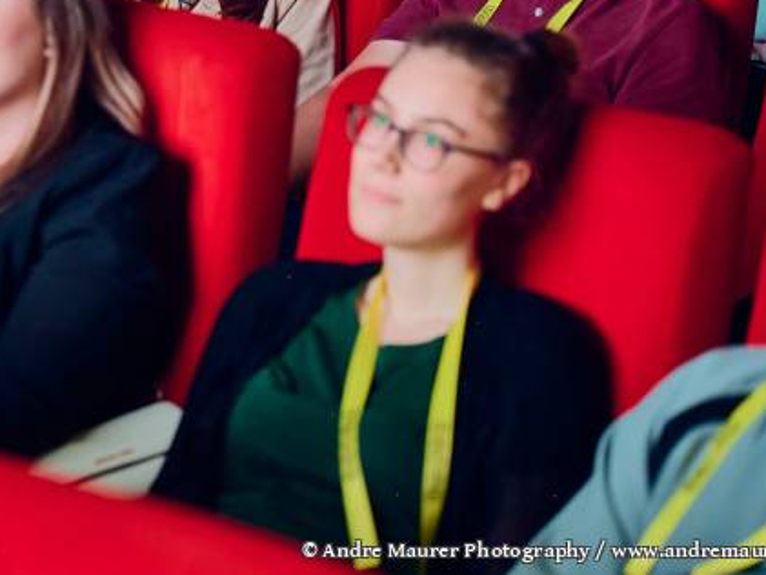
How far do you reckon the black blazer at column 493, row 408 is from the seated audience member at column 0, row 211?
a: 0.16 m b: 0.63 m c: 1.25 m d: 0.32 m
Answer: b
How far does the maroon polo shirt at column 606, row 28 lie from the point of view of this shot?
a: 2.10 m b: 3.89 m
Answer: b
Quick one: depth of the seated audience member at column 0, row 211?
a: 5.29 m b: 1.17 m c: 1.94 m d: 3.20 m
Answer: d
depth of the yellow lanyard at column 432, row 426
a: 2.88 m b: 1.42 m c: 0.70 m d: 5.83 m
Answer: a
